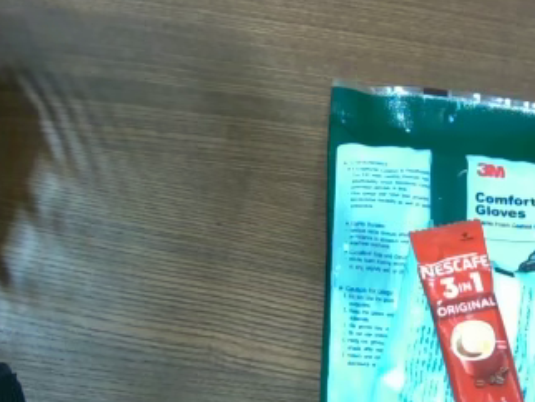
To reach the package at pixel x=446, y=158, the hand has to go right.
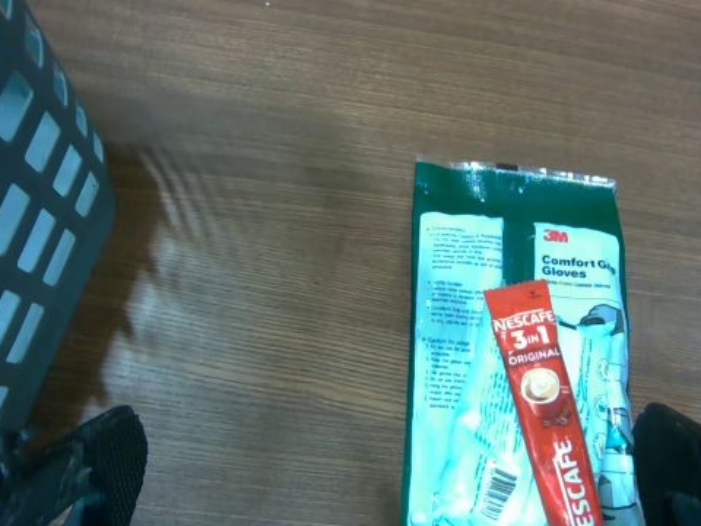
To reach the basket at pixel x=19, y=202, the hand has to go left.
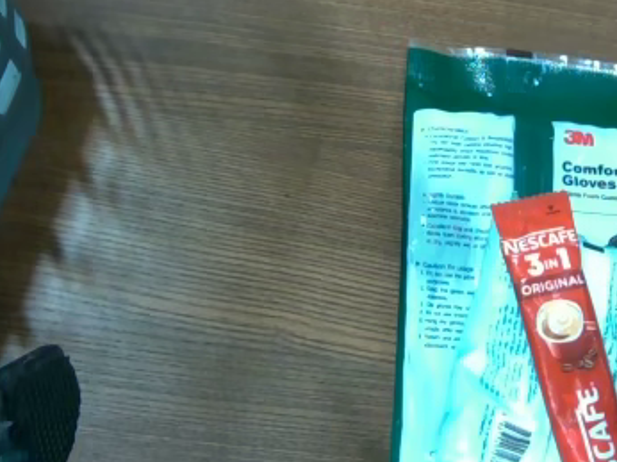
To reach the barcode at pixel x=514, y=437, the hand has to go right.
